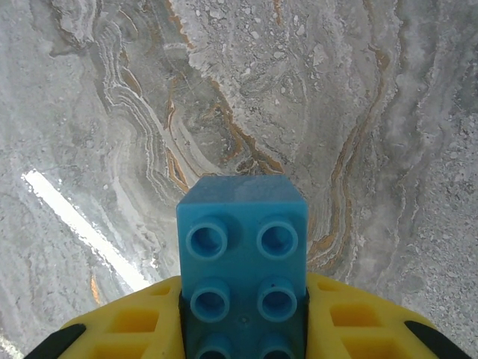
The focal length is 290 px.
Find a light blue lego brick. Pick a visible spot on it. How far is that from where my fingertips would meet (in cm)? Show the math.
Where the fingertips would meet: pixel (243, 290), depth ≈ 9.3 cm
Light blue lego brick: pixel (243, 224), depth ≈ 7.4 cm
Forward = object depth − fingertip depth = 7.4 − 9.3 = -1.9 cm
Right of the fingertips ≈ 0.0 cm
Down from the fingertips ≈ -2.4 cm
Total distance = √(forward² + right² + down²) = √((-1.9)² + 0.0² + (-2.4)²) = 3.1 cm
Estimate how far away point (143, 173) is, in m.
0.156
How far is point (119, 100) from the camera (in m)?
0.152
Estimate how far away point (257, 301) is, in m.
0.077
